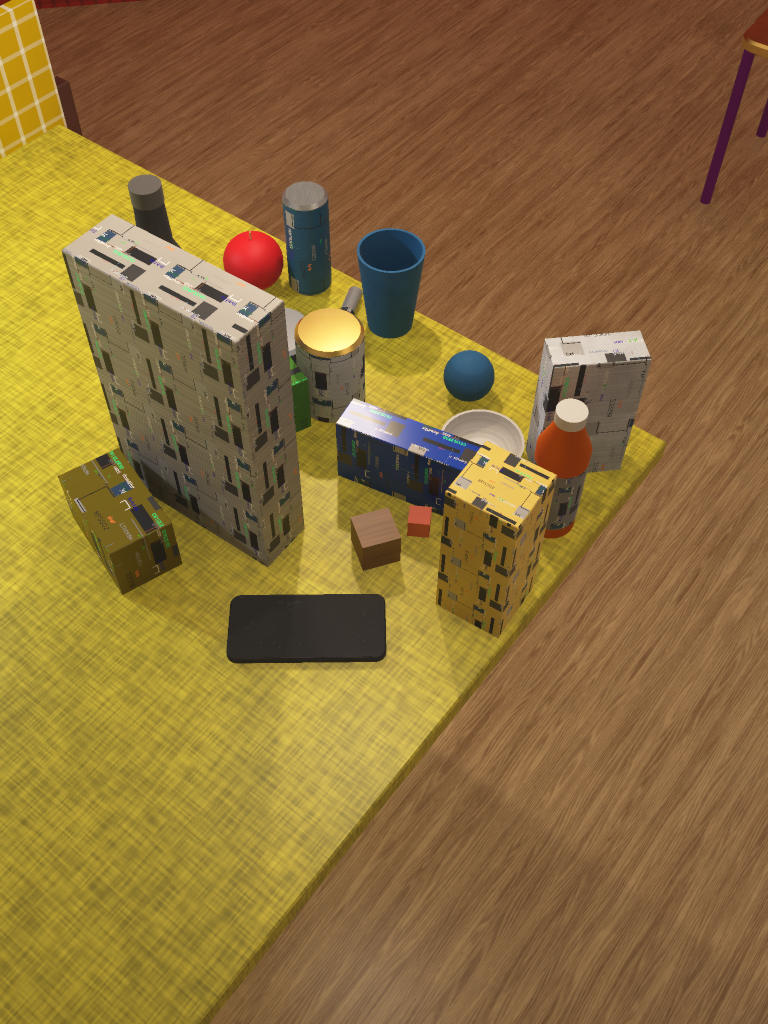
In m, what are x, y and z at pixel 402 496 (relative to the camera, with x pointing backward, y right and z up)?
(-1.107, 0.019, 0.016)

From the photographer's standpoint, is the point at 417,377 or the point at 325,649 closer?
the point at 325,649

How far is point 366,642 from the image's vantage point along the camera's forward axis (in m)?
1.000

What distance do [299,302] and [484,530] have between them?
51.9 centimetres

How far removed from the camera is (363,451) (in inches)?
42.52

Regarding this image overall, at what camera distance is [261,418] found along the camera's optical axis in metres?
0.904

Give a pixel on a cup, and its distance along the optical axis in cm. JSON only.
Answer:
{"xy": [390, 287], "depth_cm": 118.6}

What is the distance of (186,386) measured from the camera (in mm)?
908

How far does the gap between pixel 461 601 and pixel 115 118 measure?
2.561m

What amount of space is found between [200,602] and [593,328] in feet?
5.756

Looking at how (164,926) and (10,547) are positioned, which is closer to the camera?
(164,926)

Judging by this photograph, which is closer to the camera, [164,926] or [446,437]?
[164,926]

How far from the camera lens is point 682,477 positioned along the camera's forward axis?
7.483 feet

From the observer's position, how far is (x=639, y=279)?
266.8 cm

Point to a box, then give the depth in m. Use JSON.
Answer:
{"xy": [193, 383], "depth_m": 0.897}

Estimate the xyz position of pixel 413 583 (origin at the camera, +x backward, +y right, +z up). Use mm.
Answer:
(-1051, 29, -71)

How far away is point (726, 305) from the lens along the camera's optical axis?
261.2cm

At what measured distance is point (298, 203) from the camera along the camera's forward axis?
1200 millimetres

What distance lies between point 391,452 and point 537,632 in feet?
3.505
